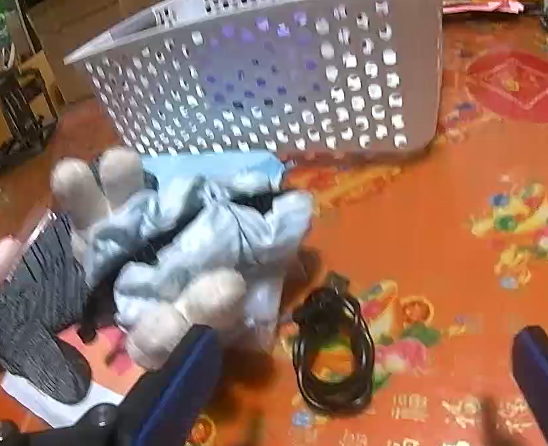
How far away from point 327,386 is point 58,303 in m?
0.17

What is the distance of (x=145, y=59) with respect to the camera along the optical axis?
0.846ft

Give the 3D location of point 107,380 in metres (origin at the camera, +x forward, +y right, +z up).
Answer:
(0.174, -0.084, -0.074)

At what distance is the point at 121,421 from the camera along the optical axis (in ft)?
0.25

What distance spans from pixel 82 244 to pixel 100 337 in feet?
0.19

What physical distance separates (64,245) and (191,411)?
198mm

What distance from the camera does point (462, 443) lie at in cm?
12.8

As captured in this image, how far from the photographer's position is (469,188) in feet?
0.75

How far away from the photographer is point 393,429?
14.3 cm

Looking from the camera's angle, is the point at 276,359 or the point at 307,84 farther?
the point at 307,84

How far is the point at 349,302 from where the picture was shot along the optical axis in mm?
165

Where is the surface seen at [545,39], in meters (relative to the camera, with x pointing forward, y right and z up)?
(0.375, 0.321, 0.231)

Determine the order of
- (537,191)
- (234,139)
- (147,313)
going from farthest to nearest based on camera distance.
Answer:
(234,139)
(537,191)
(147,313)

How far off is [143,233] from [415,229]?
0.14 meters

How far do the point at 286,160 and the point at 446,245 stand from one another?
13.5cm

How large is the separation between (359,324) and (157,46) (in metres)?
0.21

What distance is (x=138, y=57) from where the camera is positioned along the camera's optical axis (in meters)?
0.26

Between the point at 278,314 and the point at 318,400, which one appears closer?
the point at 318,400

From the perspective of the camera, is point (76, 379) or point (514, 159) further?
point (514, 159)

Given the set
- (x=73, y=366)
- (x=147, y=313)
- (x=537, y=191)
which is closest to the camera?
(x=147, y=313)

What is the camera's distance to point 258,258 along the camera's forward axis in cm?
17.3

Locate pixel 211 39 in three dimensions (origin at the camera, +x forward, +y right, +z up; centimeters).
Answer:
(22.9, -4.3, 11.1)

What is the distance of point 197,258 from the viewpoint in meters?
0.15
